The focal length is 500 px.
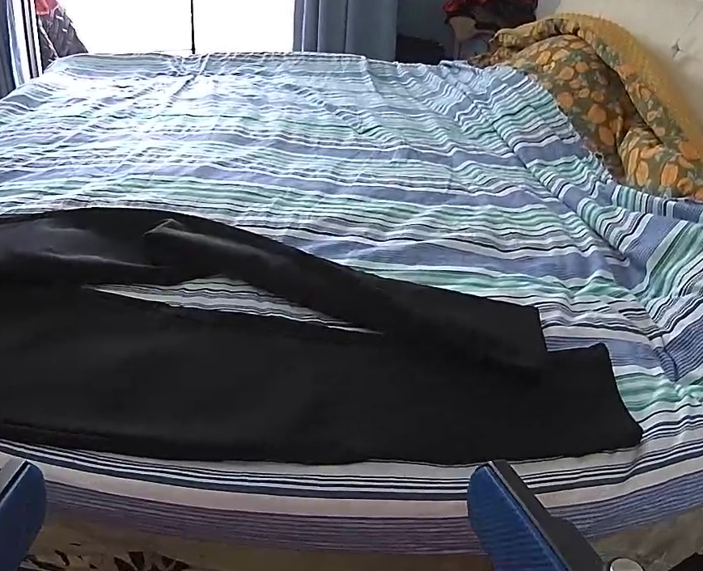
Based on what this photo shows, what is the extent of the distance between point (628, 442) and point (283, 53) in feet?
5.88

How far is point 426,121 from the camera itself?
4.074 feet

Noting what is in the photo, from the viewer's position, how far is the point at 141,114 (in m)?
1.12

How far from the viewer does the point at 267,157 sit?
933 millimetres

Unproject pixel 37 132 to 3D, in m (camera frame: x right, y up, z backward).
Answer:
(-0.731, 0.388, -0.982)

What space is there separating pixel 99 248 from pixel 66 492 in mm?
344

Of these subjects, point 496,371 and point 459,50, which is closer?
point 496,371

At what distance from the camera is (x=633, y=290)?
669mm

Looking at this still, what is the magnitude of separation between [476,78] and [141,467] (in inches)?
57.15

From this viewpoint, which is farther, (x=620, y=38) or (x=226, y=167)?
(x=620, y=38)

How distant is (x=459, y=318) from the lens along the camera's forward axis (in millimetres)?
511

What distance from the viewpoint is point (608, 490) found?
39.1 centimetres

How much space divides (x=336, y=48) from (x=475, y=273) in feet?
7.39

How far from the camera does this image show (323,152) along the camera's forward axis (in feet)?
3.25

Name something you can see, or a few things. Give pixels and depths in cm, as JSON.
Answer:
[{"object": "striped bed", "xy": [328, 169], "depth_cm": 91.5}, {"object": "black pants", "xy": [215, 363], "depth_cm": 43.8}]

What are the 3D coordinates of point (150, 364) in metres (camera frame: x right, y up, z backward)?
(-0.181, -0.071, -0.422)

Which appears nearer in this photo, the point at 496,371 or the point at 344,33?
the point at 496,371

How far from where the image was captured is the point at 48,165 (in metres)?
0.83
